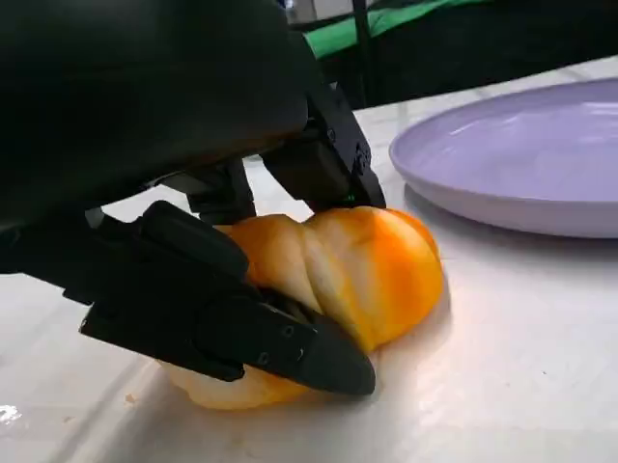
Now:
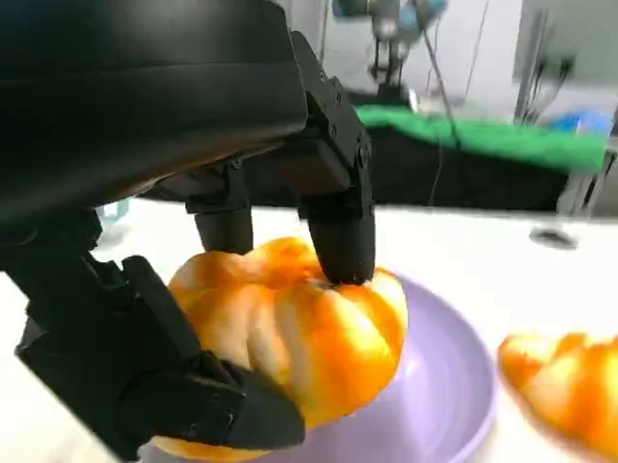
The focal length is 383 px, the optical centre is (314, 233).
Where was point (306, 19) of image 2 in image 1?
out of view
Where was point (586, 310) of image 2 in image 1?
out of view
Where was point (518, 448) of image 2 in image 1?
out of view
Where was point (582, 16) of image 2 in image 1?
out of view
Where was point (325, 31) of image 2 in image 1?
out of view
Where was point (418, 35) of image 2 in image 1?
out of view
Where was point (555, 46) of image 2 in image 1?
out of view
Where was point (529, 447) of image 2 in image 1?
out of view
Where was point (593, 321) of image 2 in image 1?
out of view
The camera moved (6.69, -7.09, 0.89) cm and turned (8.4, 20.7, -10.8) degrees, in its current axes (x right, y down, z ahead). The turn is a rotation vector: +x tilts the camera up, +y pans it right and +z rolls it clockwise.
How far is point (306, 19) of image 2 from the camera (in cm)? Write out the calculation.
Match in image 1: out of view, so can't triangulate
Depth ≈ 165.2 cm
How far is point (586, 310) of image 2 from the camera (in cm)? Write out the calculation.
Match in image 1: out of view, so can't triangulate
Depth ≈ 31.3 cm
